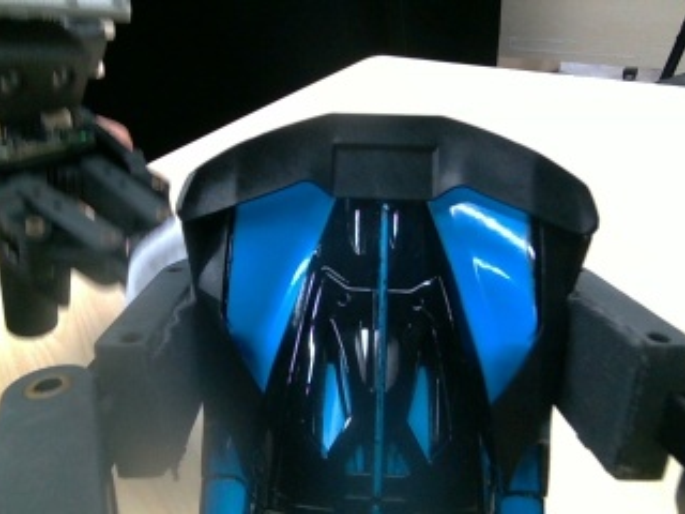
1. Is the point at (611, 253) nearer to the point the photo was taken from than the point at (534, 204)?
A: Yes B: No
B: No
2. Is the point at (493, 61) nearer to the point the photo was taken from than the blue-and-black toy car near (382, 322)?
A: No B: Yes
A: No
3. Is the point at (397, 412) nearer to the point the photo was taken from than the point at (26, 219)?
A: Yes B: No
A: Yes
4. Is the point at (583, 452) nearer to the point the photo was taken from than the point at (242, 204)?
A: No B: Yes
A: No
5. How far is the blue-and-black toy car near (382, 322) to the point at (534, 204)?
2.9 centimetres
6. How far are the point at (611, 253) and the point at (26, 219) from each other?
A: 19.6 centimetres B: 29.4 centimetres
B: 29.4 centimetres
